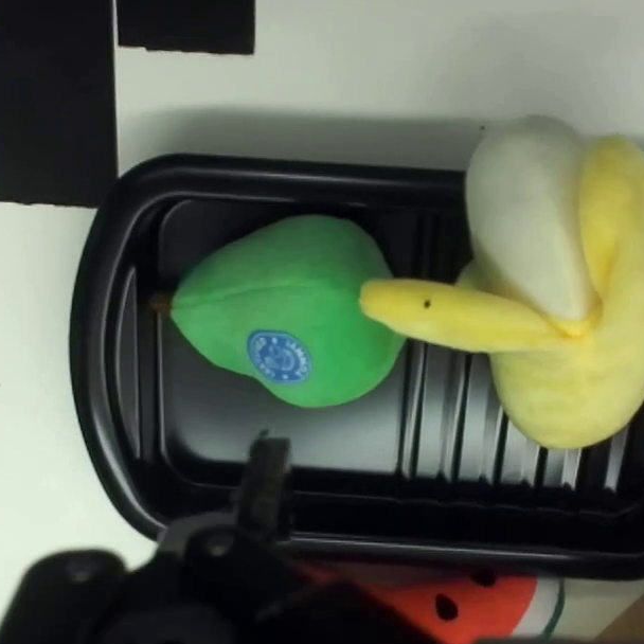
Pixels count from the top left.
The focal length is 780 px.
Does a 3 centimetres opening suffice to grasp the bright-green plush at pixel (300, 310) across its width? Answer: No.
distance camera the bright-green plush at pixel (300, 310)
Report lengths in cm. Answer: 24.6 centimetres.
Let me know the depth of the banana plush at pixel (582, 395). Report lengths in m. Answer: 0.241 metres.
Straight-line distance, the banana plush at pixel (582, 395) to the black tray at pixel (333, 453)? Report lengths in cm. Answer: 11.9 centimetres.
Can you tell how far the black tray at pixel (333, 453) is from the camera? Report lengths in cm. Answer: 32.5 centimetres.
